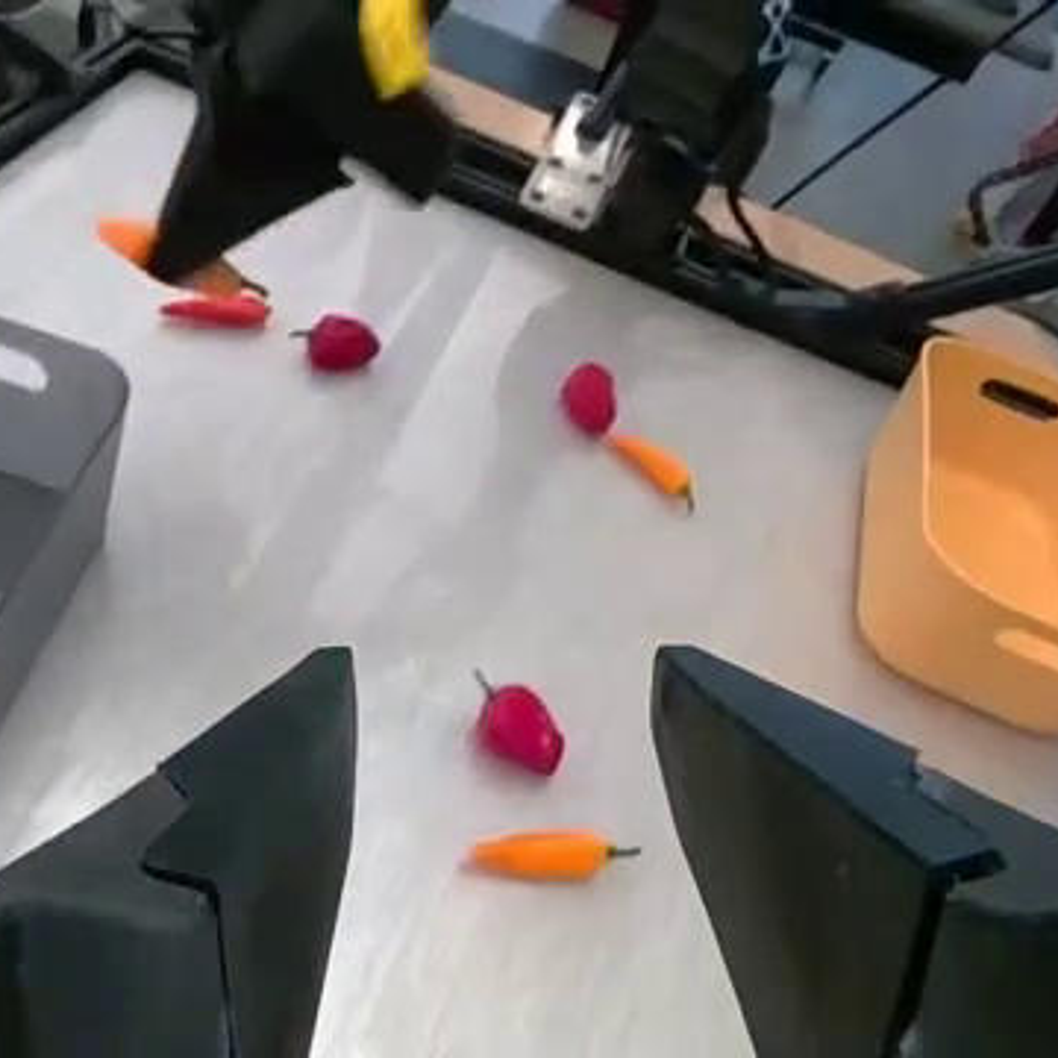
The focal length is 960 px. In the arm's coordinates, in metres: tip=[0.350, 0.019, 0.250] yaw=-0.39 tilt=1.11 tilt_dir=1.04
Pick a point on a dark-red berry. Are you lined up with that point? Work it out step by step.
Dark-red berry: at (515, 730)
Where the gripper would land if lowered straight down: below the picture
Offset right in the picture ≈ 0.093 m
Offset up in the picture ≈ 0.139 m
Picture right, in the arm's axes = (cos(yaw), sin(yaw)) = (cos(-0.39), sin(-0.39)) = (0.925, -0.380)
Picture up, in the arm's axes = (-sin(yaw), cos(yaw)) = (0.380, 0.925)
Move = offset right × picture right + offset up × picture up = 0.093 × (0.925, -0.380) + 0.139 × (0.380, 0.925) = (0.139, 0.093) m
Goal = tip + move = (0.350, 0.019) + (0.139, 0.093) = (0.489, 0.112) m
Length of the move = √(0.139² + 0.093²) = 0.167 m
Lined up (within 0.02 m)? 0.167 ≥ 0.02, so no
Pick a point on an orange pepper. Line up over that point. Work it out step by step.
Orange pepper: at (551, 856)
Where the gripper would land if lowered straight down: below the picture
Offset right in the picture ≈ 0.108 m
Offset up in the picture ≈ 0.093 m
Picture right, in the arm's axes = (cos(yaw), sin(yaw)) = (cos(-0.39), sin(-0.39)) = (0.925, -0.380)
Picture up, in the arm's axes = (-sin(yaw), cos(yaw)) = (0.380, 0.925)
Move = offset right × picture right + offset up × picture up = 0.108 × (0.925, -0.380) + 0.093 × (0.380, 0.925) = (0.135, 0.045) m
Goal = tip + move = (0.350, 0.019) + (0.135, 0.045) = (0.485, 0.064) m
Length of the move = √(0.135² + 0.045²) = 0.142 m
Lined up before moving (within 0.02 m)? 0.142 ≥ 0.02, so no
